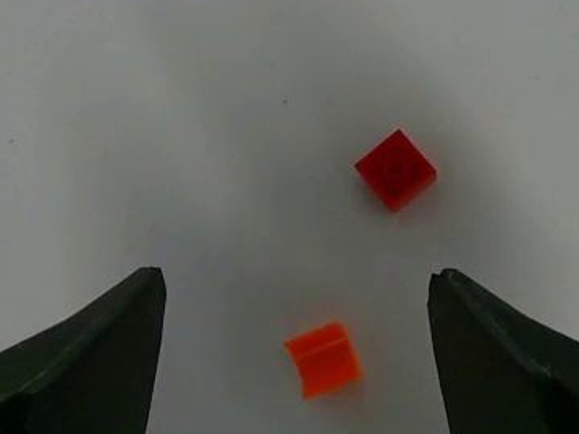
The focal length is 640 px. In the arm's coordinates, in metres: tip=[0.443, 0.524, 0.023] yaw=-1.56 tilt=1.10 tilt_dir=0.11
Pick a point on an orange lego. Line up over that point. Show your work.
Orange lego: pixel (322, 353)
Where the gripper would land: (318, 294)
Offset right in the image: about 0.002 m
Offset up in the image: about -0.016 m
Image right, in the arm's axes = (cos(yaw), sin(yaw)) = (cos(-1.56), sin(-1.56)) = (0.011, -1.000)
Image up, in the arm's axes = (-sin(yaw), cos(yaw)) = (1.000, 0.011)
Move = offset right * image right + offset up * image up = 0.002 * (0.011, -1.000) + (-0.016) * (1.000, 0.011) = (-0.016, -0.002) m
Target = tip + move = (0.443, 0.524) + (-0.016, -0.002) = (0.427, 0.522) m
Length of the move = sqrt((-0.016)^2 + (-0.002)^2) = 0.016 m
Already lined up (within 0.02 m)? 0.016 < 0.02, so yes
